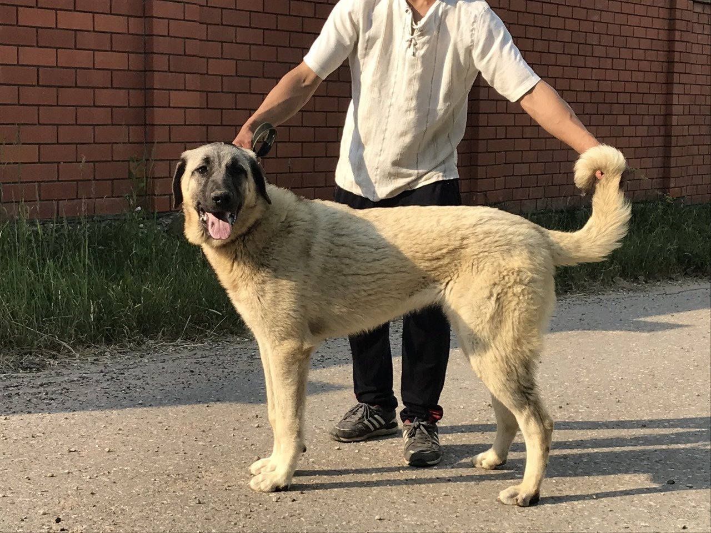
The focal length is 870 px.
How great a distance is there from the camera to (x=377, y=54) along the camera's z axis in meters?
4.21

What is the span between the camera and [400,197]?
171 inches

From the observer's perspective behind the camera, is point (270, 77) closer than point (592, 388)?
No

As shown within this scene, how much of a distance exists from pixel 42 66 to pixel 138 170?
107 centimetres

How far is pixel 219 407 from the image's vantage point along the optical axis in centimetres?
470

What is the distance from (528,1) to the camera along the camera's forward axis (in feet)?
32.1

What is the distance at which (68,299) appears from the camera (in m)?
5.51

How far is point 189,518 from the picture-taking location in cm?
342

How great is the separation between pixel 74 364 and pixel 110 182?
2249mm

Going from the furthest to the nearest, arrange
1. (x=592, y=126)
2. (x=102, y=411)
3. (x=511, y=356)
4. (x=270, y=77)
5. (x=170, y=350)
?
(x=592, y=126)
(x=270, y=77)
(x=170, y=350)
(x=102, y=411)
(x=511, y=356)

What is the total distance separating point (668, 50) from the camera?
12.0 m

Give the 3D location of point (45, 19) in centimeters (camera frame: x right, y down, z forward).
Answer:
(-232, -186, 653)

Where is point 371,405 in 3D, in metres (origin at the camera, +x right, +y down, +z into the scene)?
(0.08, 0.72, 4.47)

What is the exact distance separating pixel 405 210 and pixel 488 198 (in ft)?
19.1

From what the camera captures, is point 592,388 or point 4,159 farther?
point 4,159

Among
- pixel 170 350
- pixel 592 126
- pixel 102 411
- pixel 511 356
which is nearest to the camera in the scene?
pixel 511 356

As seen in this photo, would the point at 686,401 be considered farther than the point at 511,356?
Yes

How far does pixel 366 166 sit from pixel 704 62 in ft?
32.7

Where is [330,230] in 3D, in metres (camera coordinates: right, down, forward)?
(-0.11, -0.16, 3.88)

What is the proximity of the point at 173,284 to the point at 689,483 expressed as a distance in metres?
3.52

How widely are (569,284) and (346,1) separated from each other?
173 inches

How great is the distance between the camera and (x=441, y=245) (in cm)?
373

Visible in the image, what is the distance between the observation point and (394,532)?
3410 millimetres
